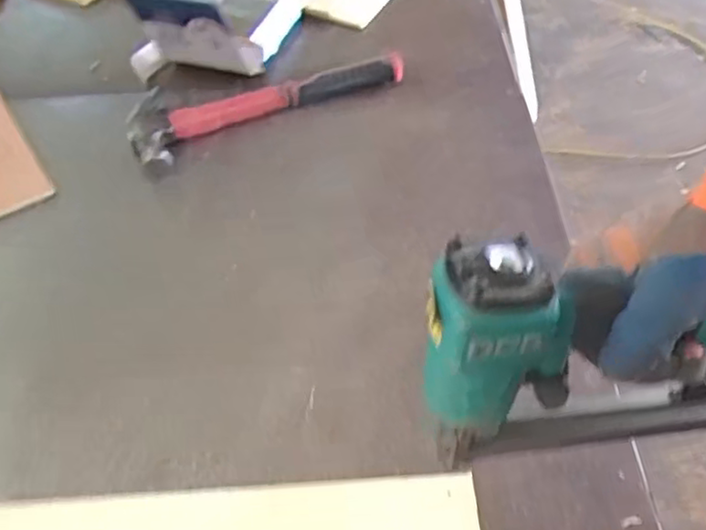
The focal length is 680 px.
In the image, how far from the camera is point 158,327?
1.974ft

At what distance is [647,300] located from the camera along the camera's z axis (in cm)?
35.1

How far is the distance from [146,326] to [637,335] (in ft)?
1.359

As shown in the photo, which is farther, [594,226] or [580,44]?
[580,44]

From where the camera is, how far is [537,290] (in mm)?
324

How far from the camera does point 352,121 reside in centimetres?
77.1

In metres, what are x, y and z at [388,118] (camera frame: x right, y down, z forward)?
(0.041, -0.169, 0.783)

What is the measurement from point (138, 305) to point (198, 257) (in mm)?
72

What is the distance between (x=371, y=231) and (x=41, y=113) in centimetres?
42.1

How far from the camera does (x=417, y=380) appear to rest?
1.863 feet

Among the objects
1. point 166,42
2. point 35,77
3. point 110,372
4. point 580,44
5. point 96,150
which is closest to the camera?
point 110,372

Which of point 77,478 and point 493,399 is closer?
point 493,399

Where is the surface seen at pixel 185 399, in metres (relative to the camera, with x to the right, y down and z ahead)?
(-0.134, 0.108, 0.555)

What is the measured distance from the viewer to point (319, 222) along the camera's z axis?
26.75 inches

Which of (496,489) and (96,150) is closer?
(496,489)

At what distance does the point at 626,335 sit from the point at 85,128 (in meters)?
0.634

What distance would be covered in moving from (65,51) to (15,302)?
0.491 m

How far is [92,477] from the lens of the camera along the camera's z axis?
0.516 metres

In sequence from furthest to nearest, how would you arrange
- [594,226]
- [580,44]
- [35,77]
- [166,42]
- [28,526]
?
[580,44] > [594,226] > [35,77] > [166,42] > [28,526]

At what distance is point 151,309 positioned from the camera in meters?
0.613

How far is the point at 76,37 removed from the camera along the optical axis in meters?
0.972

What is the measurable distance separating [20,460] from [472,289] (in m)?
0.391

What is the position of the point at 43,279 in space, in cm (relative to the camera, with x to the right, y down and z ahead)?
(-28.7, 1.3, 64.7)
